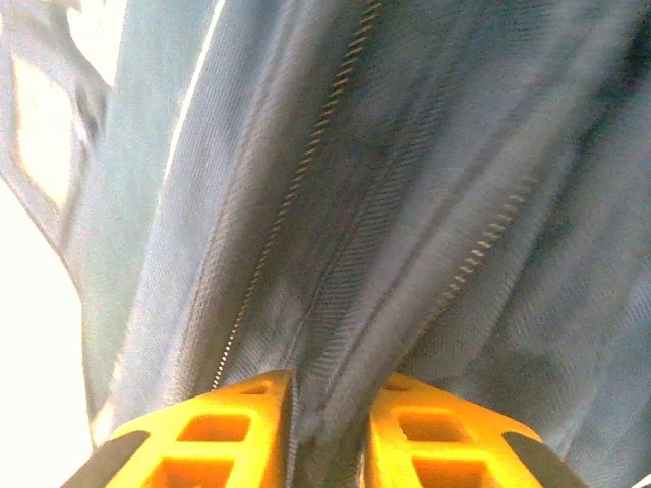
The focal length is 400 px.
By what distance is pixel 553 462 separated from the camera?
0.056 metres

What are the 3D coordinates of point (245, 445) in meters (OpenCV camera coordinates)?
(-0.012, 0.031, 0.060)

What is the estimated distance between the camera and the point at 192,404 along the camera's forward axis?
2.86 inches

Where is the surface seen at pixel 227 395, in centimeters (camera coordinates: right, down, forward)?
(-1.8, 2.9, 7.6)

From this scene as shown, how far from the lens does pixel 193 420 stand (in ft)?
0.226

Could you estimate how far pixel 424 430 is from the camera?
0.073 metres

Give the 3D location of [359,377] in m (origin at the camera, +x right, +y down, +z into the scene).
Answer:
(0.007, 0.026, 0.077)

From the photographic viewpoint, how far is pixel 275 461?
66 mm

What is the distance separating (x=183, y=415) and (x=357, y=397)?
3.1cm

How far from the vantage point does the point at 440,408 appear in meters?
0.071

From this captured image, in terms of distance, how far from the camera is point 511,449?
0.059 meters

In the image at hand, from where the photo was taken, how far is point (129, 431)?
0.209 feet

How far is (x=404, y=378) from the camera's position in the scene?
3.27 inches
